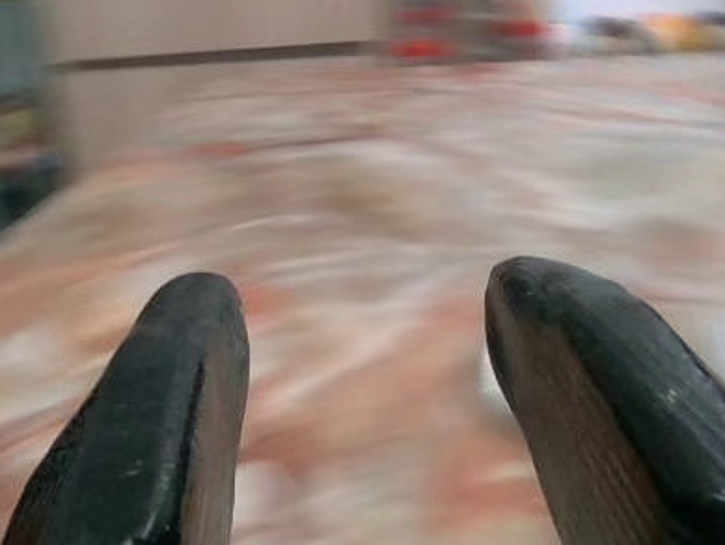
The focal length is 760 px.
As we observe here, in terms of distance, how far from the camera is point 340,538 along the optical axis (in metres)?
0.220

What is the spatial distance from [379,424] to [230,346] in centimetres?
18.6

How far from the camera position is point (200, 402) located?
70 mm

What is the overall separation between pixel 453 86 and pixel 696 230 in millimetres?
494

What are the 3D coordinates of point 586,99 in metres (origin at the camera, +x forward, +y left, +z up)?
(0.836, -0.241, 0.188)

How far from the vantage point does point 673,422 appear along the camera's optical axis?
6.6 cm

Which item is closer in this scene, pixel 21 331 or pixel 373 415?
pixel 373 415

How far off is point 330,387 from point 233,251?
6.07 inches

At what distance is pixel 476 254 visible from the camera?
410 mm

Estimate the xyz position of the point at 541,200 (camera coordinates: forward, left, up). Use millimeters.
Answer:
(492, -112, 46)

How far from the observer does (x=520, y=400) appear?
100mm

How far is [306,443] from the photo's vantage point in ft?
0.846

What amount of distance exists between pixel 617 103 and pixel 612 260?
48.2 centimetres

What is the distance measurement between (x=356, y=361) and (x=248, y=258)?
0.406 feet

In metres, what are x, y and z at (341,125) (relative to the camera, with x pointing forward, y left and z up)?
(0.747, 0.021, 0.145)

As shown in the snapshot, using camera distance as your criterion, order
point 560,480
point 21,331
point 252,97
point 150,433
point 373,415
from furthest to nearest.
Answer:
point 252,97 → point 21,331 → point 373,415 → point 560,480 → point 150,433

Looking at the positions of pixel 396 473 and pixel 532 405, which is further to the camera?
pixel 396 473

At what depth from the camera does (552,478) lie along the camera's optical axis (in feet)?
0.298

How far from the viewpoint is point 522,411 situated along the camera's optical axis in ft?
0.327

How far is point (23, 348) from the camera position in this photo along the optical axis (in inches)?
12.51

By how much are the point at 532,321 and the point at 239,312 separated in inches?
1.43

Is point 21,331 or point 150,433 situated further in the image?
point 21,331

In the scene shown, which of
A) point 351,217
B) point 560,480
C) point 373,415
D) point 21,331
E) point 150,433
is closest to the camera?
point 150,433
